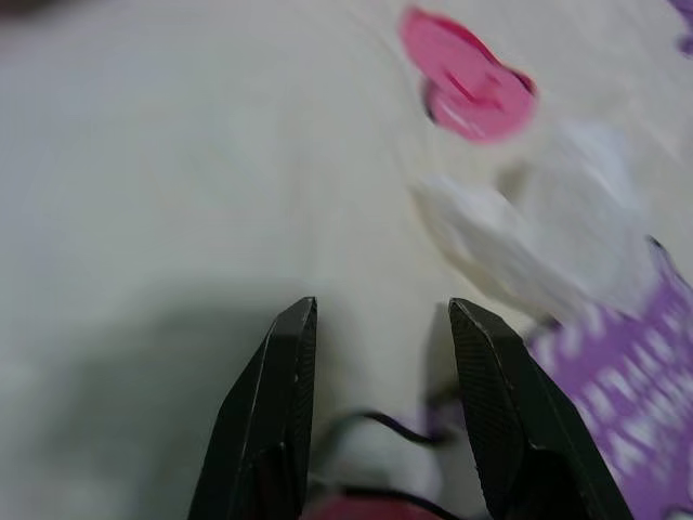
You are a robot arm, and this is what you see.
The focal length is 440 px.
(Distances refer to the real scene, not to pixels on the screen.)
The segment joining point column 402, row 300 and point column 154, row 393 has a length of 63 millimeters.
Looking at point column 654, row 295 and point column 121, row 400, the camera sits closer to point column 121, row 400.
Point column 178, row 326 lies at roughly 99 millimeters from the camera.
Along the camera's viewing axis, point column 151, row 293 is 101 millimeters out.
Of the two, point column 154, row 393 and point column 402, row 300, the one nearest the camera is point column 154, row 393.
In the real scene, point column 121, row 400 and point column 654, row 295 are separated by 160 millimeters, point to point.
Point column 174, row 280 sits 104 millimeters from the camera.
